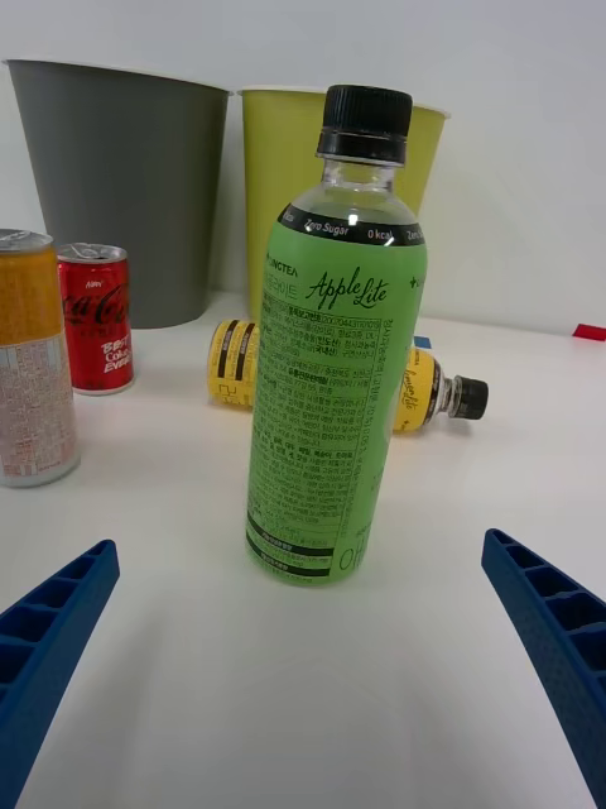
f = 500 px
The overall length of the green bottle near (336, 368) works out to 20.1 centimeters.
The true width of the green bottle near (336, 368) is 5.9 centimeters.
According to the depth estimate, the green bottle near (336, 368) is 18.1 centimeters from the camera.
